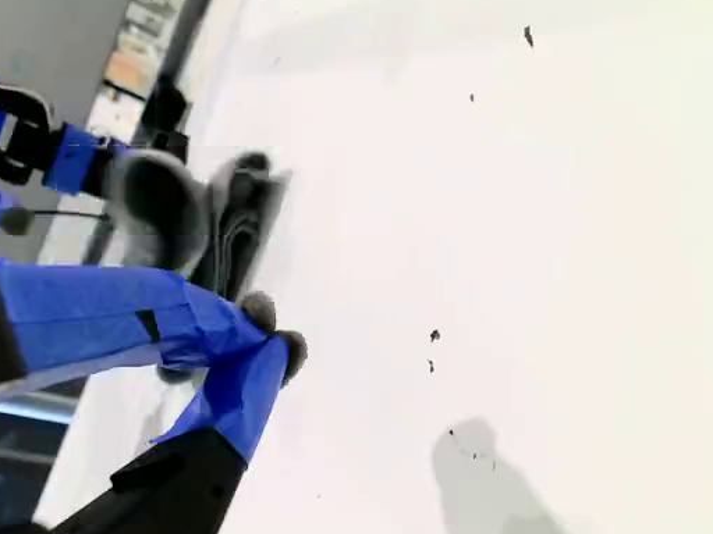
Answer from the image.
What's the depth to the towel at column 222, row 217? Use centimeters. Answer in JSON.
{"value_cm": 33.4}
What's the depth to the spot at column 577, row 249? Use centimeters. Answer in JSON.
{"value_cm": 14.2}
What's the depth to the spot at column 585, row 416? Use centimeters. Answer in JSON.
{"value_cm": 12.5}
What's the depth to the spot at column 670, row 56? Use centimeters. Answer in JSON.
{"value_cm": 13.8}
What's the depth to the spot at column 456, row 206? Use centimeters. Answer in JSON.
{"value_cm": 18.7}
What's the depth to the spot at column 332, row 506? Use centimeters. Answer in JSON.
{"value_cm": 18.8}
